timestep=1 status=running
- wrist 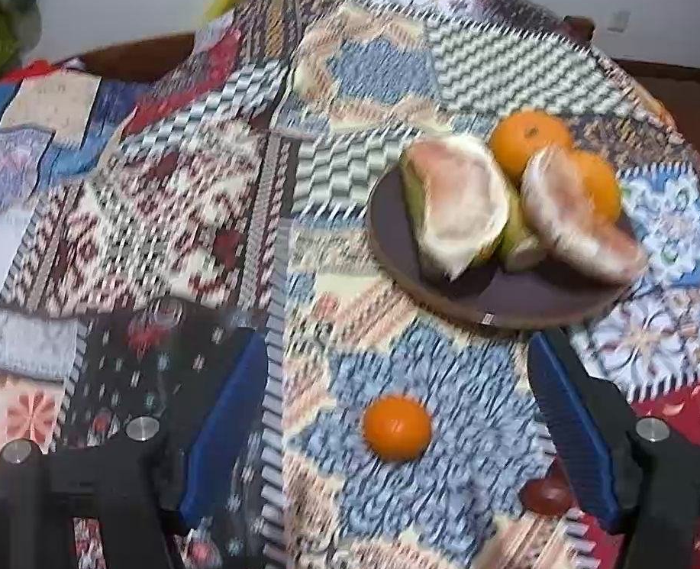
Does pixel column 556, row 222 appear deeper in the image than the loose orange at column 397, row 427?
Yes.
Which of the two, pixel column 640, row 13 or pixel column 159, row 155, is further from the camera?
Pixel column 640, row 13.
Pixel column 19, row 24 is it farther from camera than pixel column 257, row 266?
Yes.
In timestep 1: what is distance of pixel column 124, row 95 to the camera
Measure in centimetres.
80.0 cm.
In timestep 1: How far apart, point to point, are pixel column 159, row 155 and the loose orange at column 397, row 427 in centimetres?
27.4 cm.
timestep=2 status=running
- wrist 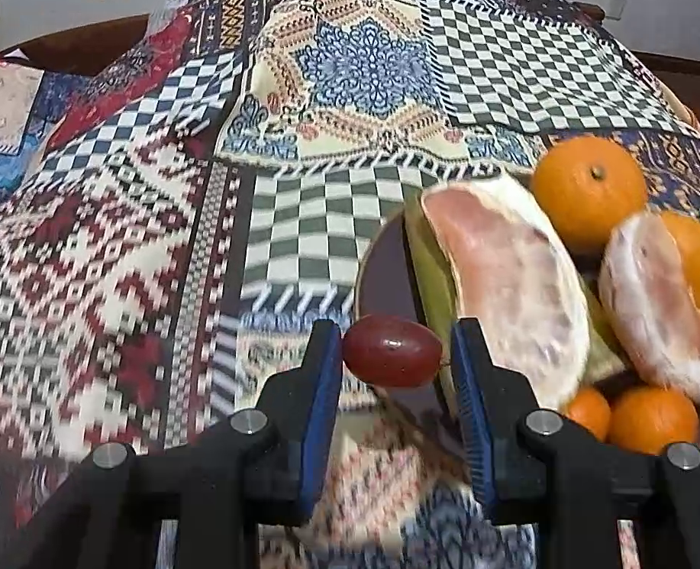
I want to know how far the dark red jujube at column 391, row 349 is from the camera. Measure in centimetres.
11.9 cm.
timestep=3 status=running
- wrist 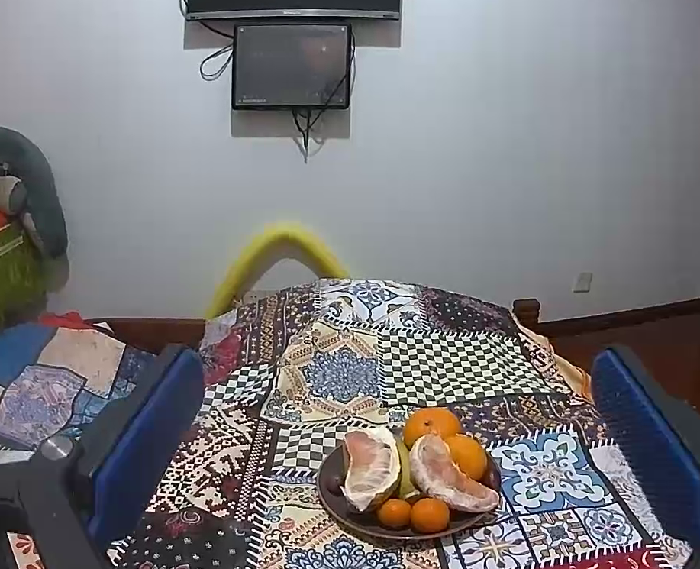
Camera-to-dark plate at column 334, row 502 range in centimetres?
45.6 cm.
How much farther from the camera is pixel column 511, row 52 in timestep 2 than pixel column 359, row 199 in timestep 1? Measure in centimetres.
7.1 cm.
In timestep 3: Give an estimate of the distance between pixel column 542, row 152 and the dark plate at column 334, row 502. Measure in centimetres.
158.6 cm.
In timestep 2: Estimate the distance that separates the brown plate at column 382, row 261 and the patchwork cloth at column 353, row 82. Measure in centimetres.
19.2 cm.
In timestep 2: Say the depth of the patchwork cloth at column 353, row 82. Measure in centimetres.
34.7 cm.
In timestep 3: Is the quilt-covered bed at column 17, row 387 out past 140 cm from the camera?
No.
